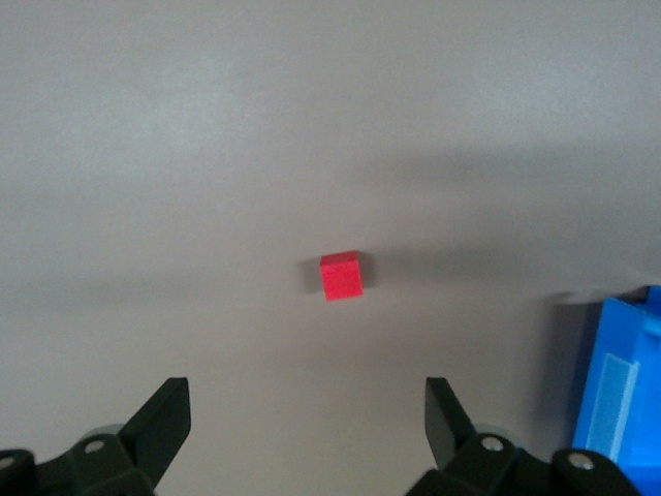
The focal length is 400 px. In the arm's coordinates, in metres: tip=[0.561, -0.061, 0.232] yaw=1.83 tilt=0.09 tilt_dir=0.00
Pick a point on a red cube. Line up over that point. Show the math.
Red cube: pixel (342, 277)
Where the gripper would land: (327, 281)
Error right in the image ≈ 0.013 m
Error up in the image ≈ 0.003 m
Image right, in the arm's axes = (cos(yaw), sin(yaw)) = (cos(1.83), sin(1.83)) = (-0.256, 0.967)
Image up, in the arm's axes = (-sin(yaw), cos(yaw)) = (-0.967, -0.256)
Move = error right × image right + error up × image up = 0.013 × (-0.256, 0.967) + 0.003 × (-0.967, -0.256) = (-0.006, 0.012) m
Target = tip + move = (0.561, -0.061) + (-0.006, 0.012) = (0.555, -0.049) m
Length of the move = √((-0.006)² + 0.012²) = 0.013 m
Already lined up (within 0.02 m)? 0.013 < 0.02, so yes
